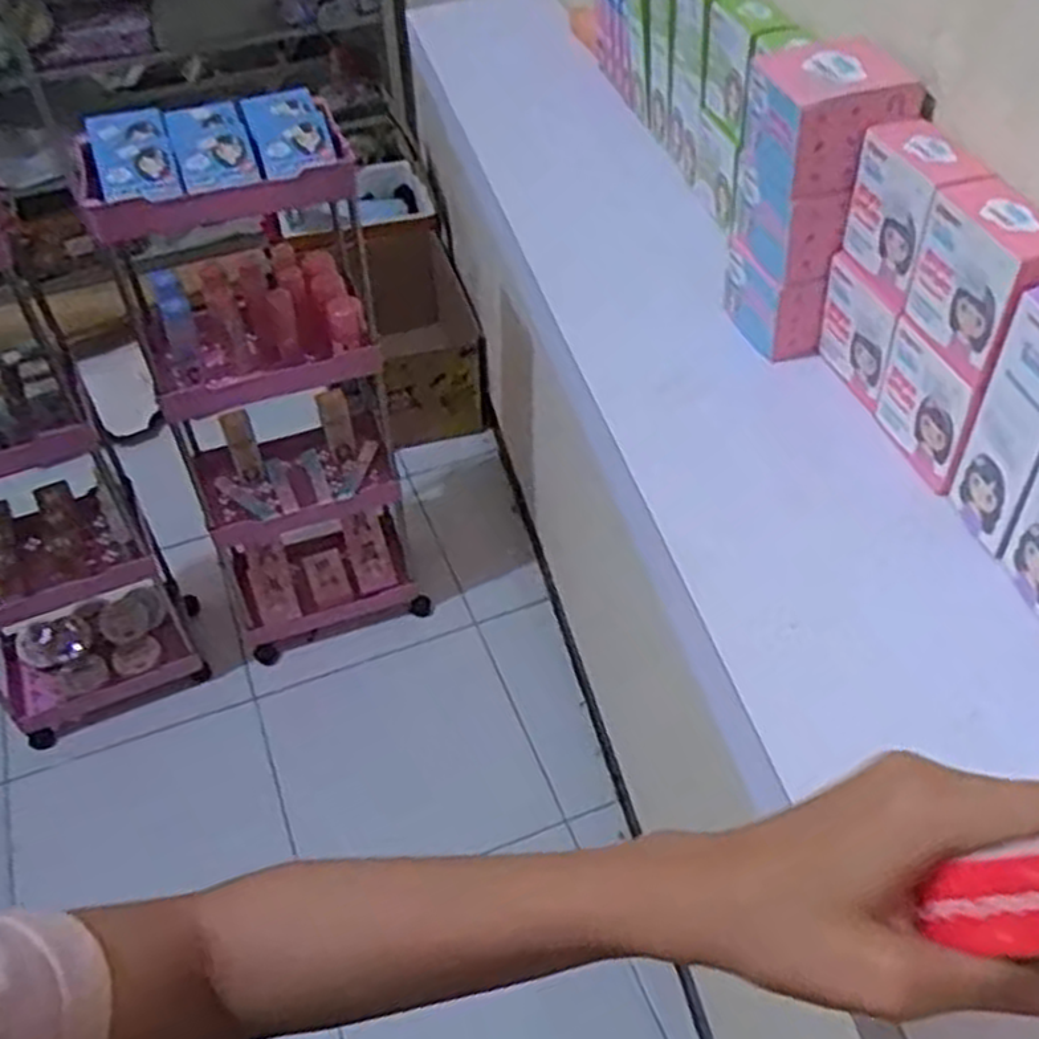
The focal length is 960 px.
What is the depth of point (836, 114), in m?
0.440
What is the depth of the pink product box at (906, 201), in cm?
44.4
